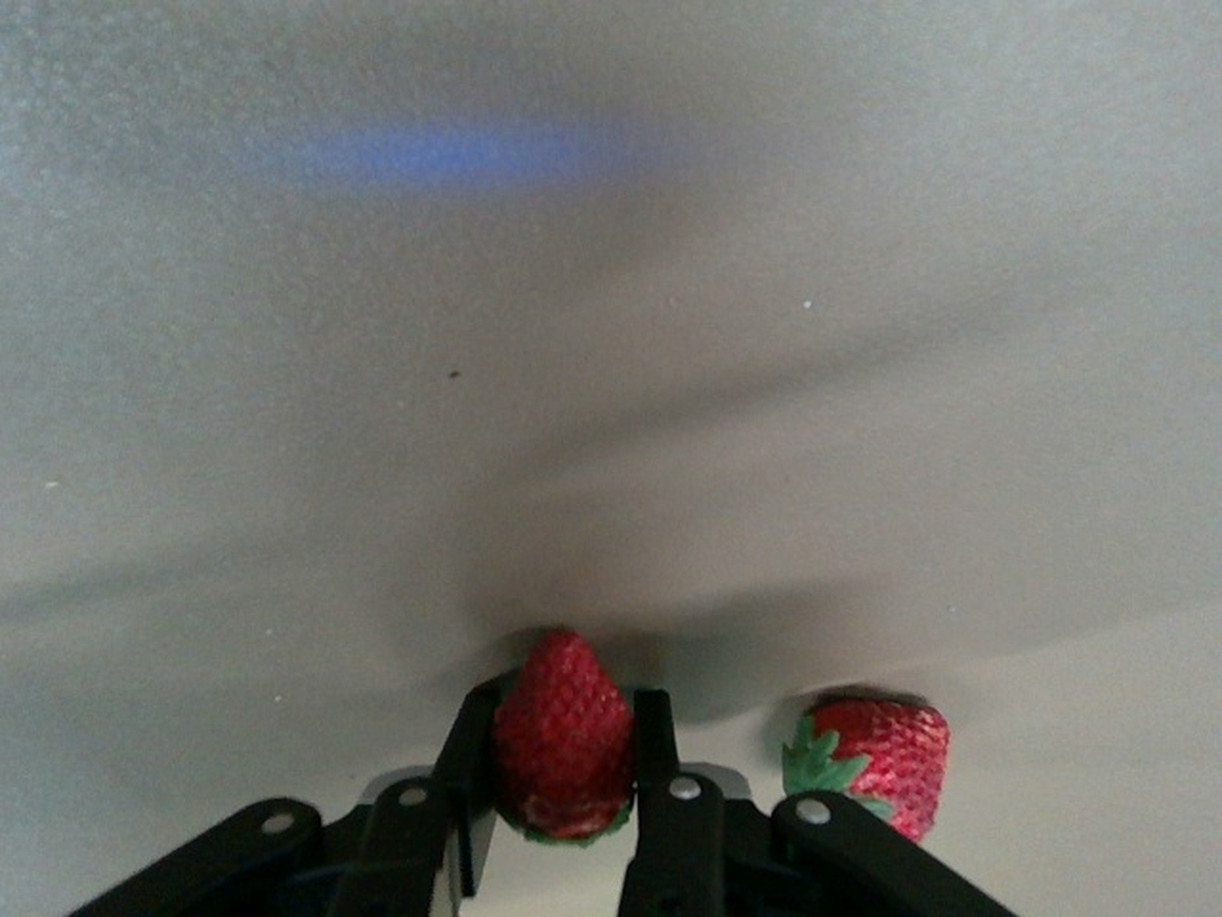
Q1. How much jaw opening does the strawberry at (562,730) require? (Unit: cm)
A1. 2.6

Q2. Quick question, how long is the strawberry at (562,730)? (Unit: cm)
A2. 3.7

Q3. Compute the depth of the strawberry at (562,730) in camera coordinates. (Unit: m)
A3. 0.134

